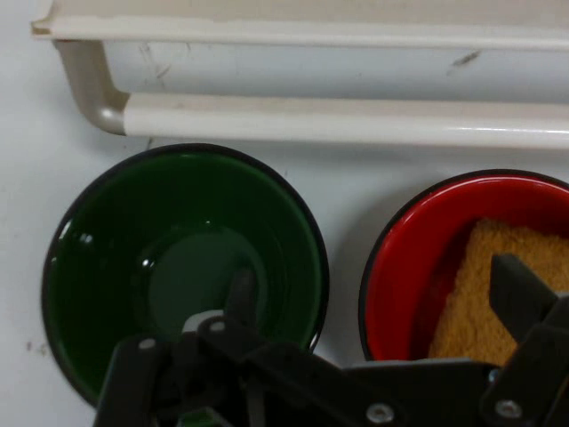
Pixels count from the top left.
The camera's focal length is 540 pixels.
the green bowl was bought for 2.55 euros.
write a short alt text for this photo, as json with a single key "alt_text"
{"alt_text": "two enamel-style bowls on a white surface beside a pale bar, with black gripper fingers in front"}
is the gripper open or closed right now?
the gripper is open, with its two fingers spread apart.
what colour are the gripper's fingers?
black
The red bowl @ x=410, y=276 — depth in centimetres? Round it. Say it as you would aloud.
thirty-four centimetres
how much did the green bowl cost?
2.55 euros
